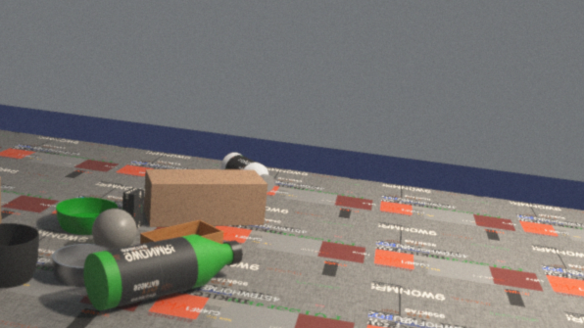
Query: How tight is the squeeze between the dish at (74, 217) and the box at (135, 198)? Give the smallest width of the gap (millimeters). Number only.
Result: 6
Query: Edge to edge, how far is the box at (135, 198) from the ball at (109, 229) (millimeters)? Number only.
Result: 46
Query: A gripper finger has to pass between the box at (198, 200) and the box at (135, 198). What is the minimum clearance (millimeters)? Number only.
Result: 9
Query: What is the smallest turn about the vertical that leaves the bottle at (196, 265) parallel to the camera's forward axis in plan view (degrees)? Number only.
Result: 48
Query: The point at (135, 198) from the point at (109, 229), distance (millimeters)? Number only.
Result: 104
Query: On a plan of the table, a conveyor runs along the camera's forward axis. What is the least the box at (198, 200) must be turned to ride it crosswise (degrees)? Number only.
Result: 18
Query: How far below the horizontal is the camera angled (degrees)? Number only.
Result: 15
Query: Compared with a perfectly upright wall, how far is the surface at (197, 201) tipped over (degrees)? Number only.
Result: 0
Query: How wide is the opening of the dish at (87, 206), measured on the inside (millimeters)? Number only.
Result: 83
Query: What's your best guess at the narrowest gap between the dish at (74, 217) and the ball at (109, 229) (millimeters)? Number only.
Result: 26
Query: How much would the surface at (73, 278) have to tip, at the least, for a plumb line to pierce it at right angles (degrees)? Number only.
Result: 82
